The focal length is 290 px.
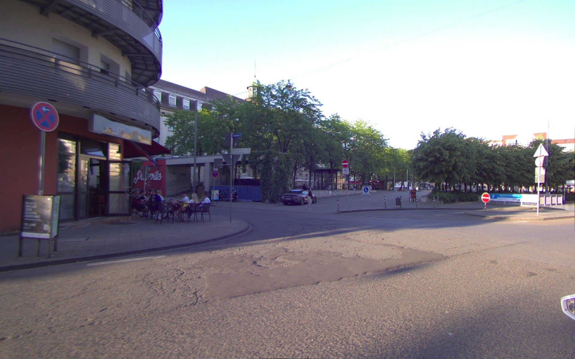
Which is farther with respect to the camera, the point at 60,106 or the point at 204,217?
the point at 204,217

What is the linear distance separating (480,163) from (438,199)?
10.7 metres

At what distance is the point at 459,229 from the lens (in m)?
10.5

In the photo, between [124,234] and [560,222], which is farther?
[560,222]

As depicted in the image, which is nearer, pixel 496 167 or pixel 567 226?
pixel 567 226

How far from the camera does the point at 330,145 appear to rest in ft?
133

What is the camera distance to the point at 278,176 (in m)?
30.4

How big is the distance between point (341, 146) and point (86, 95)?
40.3 meters

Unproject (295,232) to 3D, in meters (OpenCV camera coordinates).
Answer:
(0.19, 1.59, 9.61)

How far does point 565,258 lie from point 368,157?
48.3 metres

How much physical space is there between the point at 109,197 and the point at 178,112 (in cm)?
3687

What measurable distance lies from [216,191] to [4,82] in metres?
20.0

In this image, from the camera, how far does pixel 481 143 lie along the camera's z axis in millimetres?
35801

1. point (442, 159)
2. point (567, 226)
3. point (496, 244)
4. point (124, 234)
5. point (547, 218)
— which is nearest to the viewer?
point (496, 244)

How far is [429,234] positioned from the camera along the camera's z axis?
8991mm

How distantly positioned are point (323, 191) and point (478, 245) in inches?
1219

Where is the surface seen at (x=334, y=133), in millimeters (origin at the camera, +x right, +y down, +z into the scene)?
(6716, -6834, 43694)

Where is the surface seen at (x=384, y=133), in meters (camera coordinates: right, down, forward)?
(18.69, -9.15, 57.96)

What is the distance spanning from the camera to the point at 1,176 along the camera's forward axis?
8.68 m

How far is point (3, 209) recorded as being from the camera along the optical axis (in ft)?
28.6

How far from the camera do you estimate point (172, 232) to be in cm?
926

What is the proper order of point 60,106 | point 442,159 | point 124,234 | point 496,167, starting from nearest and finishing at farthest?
1. point 124,234
2. point 60,106
3. point 442,159
4. point 496,167

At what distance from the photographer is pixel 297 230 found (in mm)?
9925
